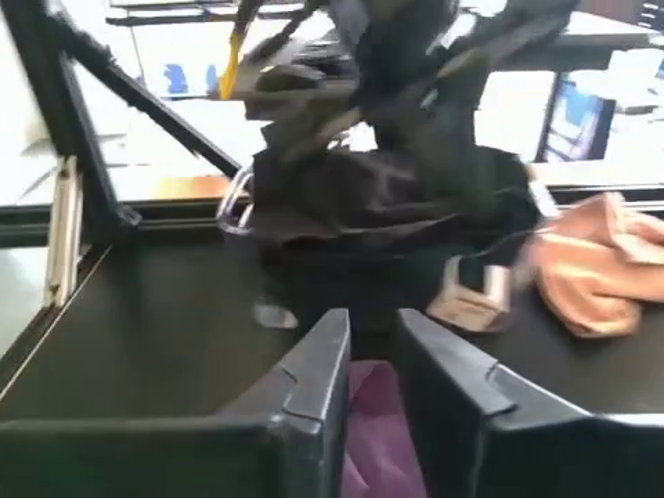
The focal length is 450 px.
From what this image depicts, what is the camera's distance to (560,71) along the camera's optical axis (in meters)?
0.78

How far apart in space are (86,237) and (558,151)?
8.477ft

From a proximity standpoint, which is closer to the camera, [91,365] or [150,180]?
[91,365]

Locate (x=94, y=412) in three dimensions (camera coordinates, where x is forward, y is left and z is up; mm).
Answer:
(317, 169, -117)

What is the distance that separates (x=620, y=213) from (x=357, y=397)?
0.34 meters

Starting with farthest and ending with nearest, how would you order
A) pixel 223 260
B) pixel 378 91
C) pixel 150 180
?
pixel 150 180
pixel 223 260
pixel 378 91

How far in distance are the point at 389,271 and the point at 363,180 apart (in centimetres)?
6.4

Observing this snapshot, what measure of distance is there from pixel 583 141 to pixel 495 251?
8.063 feet

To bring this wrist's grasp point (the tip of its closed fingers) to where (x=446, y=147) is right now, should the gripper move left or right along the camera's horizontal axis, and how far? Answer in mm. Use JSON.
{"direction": "right", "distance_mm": 48}

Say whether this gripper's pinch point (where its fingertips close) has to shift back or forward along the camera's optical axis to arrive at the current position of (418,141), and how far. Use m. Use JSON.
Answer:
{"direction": "forward", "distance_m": 0.125}

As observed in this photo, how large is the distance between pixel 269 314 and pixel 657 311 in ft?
1.11

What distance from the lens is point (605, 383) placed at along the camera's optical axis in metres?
0.32

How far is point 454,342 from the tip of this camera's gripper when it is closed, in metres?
0.03

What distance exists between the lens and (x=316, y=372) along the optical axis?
7.1 centimetres

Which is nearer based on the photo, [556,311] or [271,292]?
[271,292]

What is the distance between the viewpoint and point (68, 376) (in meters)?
0.35

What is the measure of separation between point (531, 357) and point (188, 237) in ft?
1.22

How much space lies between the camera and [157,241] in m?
0.51

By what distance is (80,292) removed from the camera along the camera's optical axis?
0.44 m

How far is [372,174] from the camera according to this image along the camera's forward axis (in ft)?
0.83

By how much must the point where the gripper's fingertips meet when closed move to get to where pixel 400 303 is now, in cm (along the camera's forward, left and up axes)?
(19.5, -3.5, -1.8)

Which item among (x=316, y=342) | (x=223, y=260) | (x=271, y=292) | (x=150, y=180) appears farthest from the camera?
(x=150, y=180)

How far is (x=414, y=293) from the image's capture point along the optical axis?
0.30 metres

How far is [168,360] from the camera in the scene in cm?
35.7

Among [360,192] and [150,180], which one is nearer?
[360,192]

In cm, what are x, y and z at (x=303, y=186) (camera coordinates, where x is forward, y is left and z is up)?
(26.9, 1.7, 3.8)

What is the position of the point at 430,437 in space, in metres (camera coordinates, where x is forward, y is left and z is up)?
(0.080, -0.018, -0.034)
